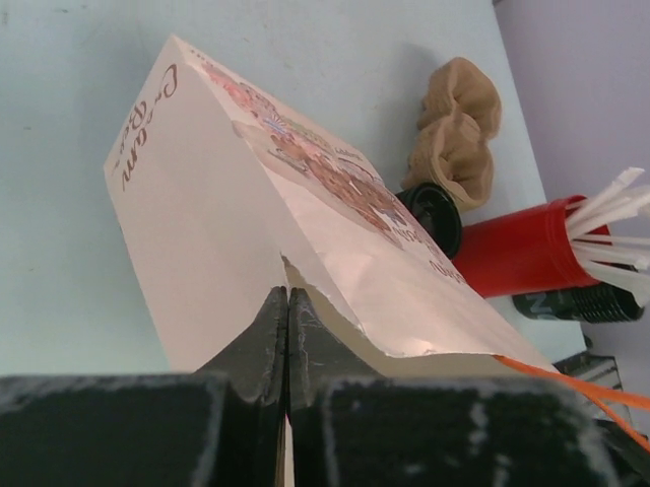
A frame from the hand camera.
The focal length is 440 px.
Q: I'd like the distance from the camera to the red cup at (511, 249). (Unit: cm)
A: 54.1
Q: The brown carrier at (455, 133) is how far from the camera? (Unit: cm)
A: 56.3
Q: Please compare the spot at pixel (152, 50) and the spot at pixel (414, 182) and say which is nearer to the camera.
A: spot at pixel (152, 50)
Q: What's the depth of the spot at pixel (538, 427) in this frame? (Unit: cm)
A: 3.2
